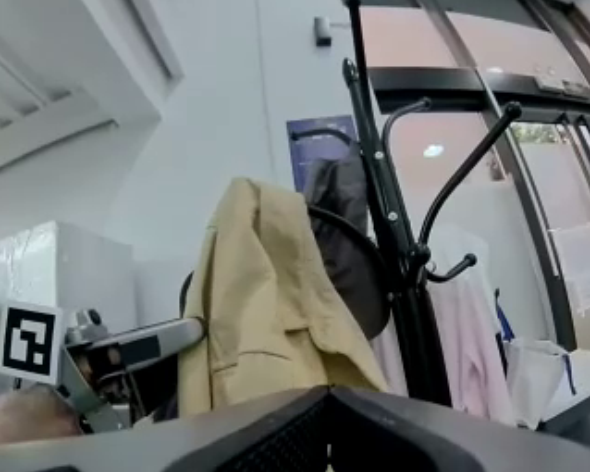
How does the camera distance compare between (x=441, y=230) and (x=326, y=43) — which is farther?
(x=326, y=43)

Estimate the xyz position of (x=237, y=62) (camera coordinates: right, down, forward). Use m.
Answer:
(-0.328, -0.940, 1.395)

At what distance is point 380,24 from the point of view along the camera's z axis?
1.960 metres

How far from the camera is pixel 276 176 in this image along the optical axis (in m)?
1.169

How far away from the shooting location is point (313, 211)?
0.356 m

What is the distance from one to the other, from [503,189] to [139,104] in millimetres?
2109

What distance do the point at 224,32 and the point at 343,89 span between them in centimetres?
85.5

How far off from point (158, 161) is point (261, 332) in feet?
4.038

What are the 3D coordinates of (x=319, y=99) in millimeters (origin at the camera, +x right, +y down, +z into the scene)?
(105, -664, 1280)

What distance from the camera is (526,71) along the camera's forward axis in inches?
68.08

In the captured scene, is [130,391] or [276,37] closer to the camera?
[130,391]

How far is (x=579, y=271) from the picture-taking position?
128.8 centimetres

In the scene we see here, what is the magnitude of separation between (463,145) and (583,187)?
3.565ft

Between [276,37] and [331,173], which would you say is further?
[276,37]

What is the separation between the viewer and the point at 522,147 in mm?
1558

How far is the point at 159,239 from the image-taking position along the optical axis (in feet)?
3.671

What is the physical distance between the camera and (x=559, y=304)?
1195 mm
